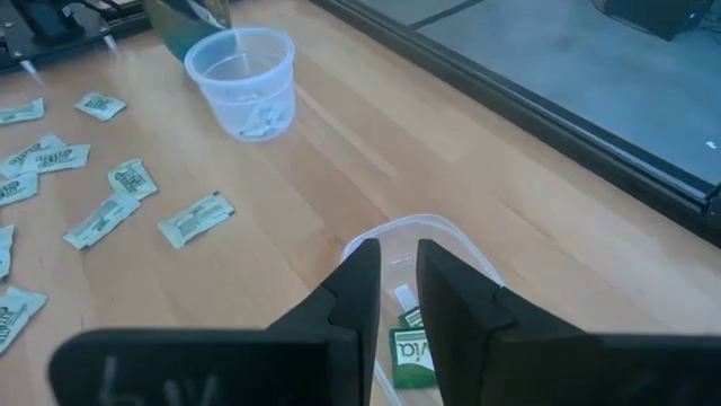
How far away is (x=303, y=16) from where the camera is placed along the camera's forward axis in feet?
2.012

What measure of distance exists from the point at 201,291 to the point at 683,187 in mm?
435

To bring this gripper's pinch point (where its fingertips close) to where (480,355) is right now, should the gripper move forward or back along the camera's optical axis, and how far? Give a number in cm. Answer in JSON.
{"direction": "back", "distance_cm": 4.6}

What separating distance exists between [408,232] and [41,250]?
0.327 metres

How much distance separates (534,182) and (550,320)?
333 millimetres

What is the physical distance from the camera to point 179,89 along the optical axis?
0.482m

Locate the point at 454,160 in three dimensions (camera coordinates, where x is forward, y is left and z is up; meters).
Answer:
(0.384, -0.099, 0.043)

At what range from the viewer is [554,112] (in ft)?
1.343

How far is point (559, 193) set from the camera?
1.149 ft

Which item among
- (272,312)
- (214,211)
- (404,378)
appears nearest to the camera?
(404,378)

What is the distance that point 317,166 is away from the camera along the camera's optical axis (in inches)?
15.15

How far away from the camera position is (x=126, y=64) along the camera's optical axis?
0.531 m

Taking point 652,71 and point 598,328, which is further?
point 652,71

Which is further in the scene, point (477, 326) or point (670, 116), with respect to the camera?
point (670, 116)

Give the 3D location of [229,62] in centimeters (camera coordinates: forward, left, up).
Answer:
(40.3, 14.4, 15.4)

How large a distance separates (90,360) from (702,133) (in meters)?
2.329

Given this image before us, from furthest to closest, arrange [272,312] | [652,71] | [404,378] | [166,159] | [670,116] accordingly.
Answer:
1. [652,71]
2. [670,116]
3. [166,159]
4. [272,312]
5. [404,378]

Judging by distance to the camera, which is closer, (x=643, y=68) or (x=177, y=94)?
(x=177, y=94)

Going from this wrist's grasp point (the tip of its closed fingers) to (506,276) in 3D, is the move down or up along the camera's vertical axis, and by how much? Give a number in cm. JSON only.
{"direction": "down", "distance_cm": 4.3}

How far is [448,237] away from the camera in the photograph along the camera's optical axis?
0.285 m

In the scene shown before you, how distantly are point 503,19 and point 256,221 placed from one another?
265.7 centimetres

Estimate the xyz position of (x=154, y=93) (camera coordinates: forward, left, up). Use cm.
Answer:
(48.0, 27.0, 14.3)

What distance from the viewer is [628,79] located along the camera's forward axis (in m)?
1.982

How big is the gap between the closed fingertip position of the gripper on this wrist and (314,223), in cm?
23.4

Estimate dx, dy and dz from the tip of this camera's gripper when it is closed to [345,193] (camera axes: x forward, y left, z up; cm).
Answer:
(25.1, 2.5, 2.7)

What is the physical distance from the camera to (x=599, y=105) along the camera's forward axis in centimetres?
184.5

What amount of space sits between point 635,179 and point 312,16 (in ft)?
1.712
